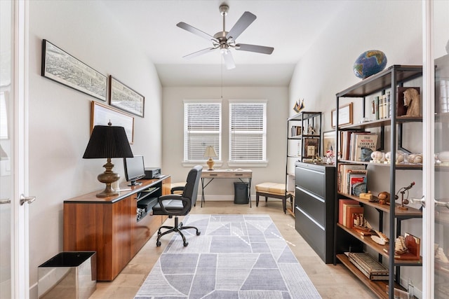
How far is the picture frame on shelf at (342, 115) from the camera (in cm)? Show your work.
Edge pixels: (352, 102), (332, 128)
Real size ≈ 41.1 cm
Size in the image = √((352 − 332)² + (128 − 102)²) = 33 px
Focal length ≈ 210 px
Depth = focal length × real size ÷ size in the image = 210 × 41.1 ÷ 33 = 261.5 cm
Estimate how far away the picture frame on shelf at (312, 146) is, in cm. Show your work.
Edge pixels: (311, 137), (311, 158)
Real size ≈ 34.4 cm
Size in the image = 158 − 137 = 21 px
Depth = focal length × real size ÷ size in the image = 210 × 34.4 ÷ 21 = 344.0 cm
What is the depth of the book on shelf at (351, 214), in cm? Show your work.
Edge pixels: (350, 204), (350, 227)
Real size ≈ 23.5 cm
Size in the image = 227 − 204 = 23 px
Depth = focal length × real size ÷ size in the image = 210 × 23.5 ÷ 23 = 214.6 cm
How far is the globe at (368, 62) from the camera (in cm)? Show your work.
Edge pixels: (353, 71), (386, 56)
Real size ≈ 31.2 cm
Size in the image = √((386 − 353)² + (71 − 56)²) = 36 px
Depth = focal length × real size ÷ size in the image = 210 × 31.2 ÷ 36 = 182.0 cm
